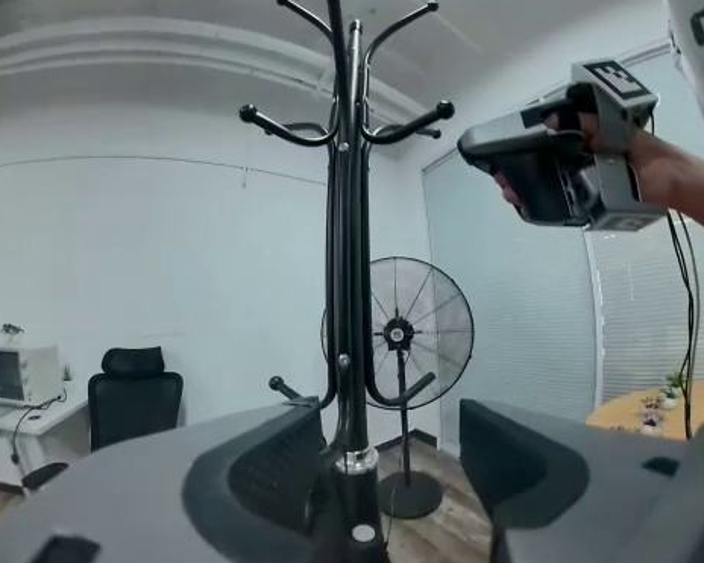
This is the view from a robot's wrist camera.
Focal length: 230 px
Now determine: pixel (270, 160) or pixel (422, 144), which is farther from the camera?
pixel (422, 144)

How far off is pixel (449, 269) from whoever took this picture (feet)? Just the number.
5.0

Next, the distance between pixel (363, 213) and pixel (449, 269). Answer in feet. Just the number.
4.7

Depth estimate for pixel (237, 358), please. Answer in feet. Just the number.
4.1

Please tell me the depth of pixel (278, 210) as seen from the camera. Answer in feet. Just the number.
5.0

